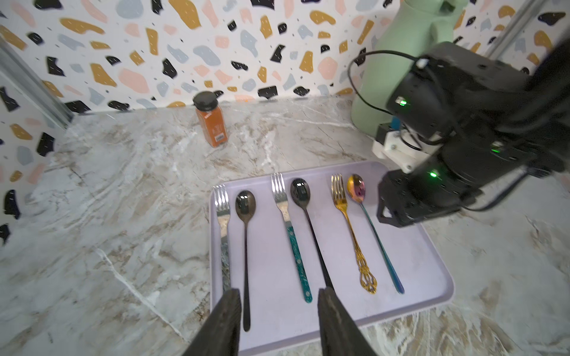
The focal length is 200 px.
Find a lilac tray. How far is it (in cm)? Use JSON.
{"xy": [283, 316], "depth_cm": 28.8}
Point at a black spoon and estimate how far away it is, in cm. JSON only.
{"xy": [246, 199], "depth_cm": 36.3}
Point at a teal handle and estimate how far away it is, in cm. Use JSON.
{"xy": [307, 295], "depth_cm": 29.8}
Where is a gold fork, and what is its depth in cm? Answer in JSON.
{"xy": [369, 283], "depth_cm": 31.4}
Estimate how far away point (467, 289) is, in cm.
32.1
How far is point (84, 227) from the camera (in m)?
0.34
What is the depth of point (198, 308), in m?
0.29
